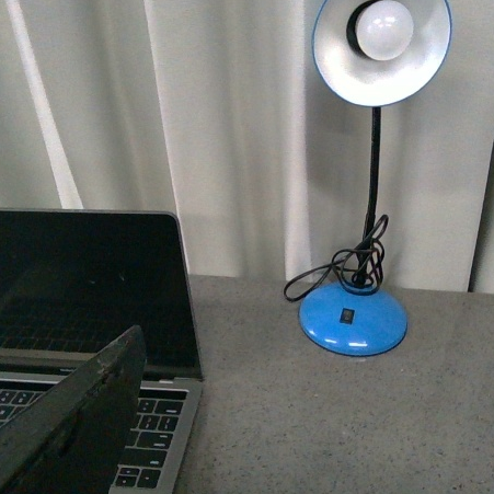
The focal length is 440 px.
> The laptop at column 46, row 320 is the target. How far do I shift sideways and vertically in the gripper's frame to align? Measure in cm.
25 cm left; 23 cm down
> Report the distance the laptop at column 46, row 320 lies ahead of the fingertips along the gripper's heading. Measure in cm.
about 27 cm
